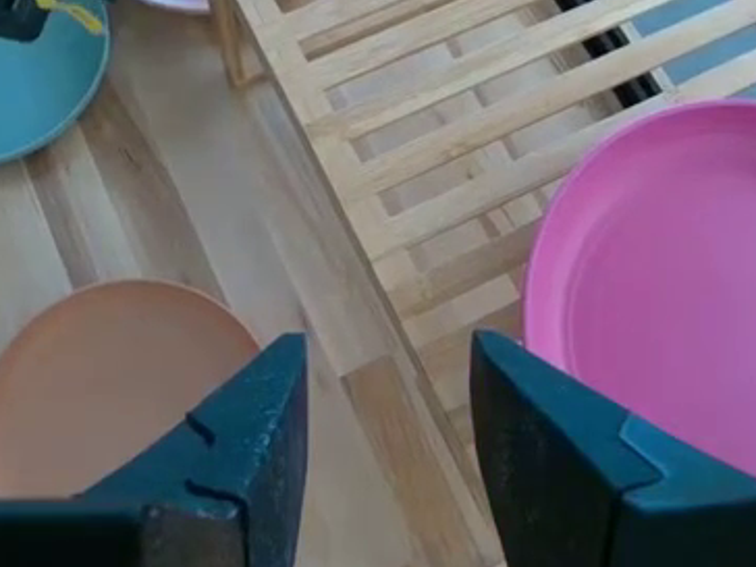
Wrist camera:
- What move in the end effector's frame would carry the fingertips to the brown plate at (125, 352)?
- Measured from the fingertips in the gripper's own frame, the brown plate at (125, 352) lies 5.6 inches to the left, 6.3 inches down and 11.3 inches forward.
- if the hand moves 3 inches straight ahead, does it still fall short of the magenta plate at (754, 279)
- Yes
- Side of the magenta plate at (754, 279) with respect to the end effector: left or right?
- Should be right.
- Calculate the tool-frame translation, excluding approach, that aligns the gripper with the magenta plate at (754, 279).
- The sideways and vertical offset from the gripper's axis to the magenta plate at (754, 279) is 6.6 inches to the right and 2.2 inches down.
